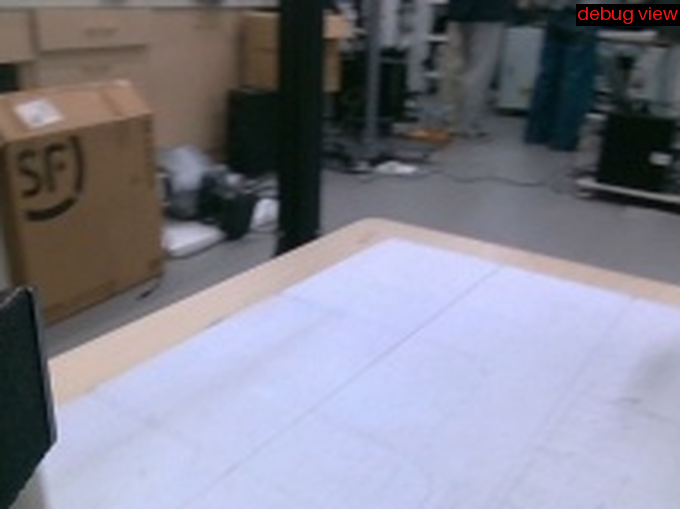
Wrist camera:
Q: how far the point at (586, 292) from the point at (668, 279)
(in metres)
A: 2.062 metres.
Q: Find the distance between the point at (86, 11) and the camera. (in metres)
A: 2.891 metres.
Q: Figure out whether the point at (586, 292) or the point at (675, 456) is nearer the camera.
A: The point at (675, 456).
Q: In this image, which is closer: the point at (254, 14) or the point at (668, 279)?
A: The point at (668, 279).
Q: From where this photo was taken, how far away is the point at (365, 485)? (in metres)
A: 0.379 metres.
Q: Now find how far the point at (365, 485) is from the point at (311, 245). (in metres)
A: 0.406 metres.
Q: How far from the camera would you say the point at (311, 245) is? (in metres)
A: 0.758 metres.
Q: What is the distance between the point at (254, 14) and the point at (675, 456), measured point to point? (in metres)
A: 3.560 metres.
